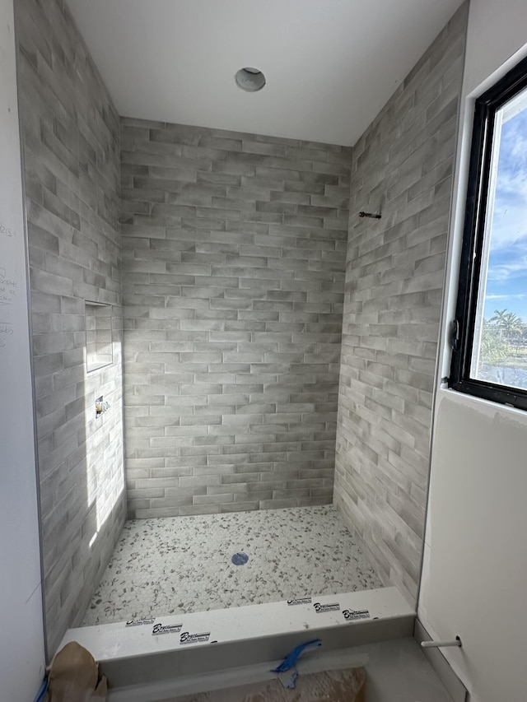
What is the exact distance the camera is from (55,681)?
1.08m

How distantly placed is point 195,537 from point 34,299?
1735mm

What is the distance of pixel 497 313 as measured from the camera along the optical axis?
1.09 meters

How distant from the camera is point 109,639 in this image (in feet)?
4.04

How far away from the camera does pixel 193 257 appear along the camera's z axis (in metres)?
1.98

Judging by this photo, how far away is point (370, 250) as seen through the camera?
72.1 inches

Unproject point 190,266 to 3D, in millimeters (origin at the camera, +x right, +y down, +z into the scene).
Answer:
(-503, -585, 1980)

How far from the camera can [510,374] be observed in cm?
103

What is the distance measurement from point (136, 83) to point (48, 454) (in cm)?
194

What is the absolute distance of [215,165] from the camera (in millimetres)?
1942

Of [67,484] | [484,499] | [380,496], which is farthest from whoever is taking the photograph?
[380,496]

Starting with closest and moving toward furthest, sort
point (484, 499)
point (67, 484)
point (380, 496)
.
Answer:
point (484, 499) < point (67, 484) < point (380, 496)

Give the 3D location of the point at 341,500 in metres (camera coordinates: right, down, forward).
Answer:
(0.59, 1.13, 2.17)

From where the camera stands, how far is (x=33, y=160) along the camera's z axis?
101cm

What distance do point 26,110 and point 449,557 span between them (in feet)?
7.50

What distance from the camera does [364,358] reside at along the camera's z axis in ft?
6.20

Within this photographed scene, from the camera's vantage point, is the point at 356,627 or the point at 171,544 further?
the point at 171,544

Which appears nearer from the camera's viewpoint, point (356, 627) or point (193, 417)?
point (356, 627)

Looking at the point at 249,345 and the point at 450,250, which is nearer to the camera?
the point at 450,250

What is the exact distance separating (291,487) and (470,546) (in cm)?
133

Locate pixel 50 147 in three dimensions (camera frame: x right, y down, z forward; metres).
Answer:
(-0.82, -0.78, 1.11)

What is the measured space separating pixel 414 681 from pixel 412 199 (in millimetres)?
2157

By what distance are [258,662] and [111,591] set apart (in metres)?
0.83
